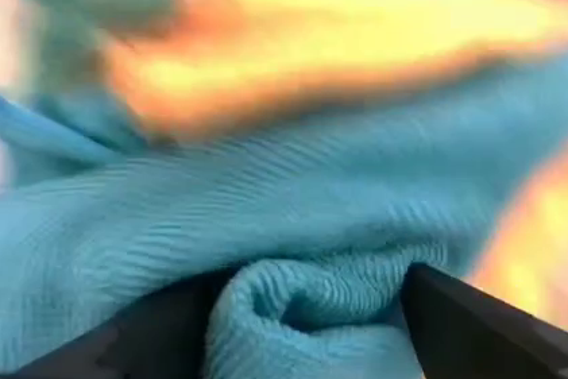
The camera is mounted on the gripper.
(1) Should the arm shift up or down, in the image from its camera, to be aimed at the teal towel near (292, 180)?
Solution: up
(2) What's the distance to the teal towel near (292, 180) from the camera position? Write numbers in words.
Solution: eleven centimetres
